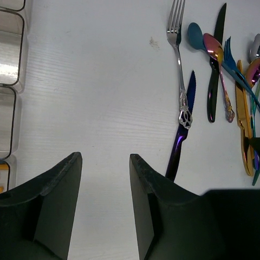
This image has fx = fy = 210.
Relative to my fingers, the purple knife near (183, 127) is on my right.
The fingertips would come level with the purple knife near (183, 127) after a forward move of 15 cm.
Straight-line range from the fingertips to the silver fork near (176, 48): 27 cm.
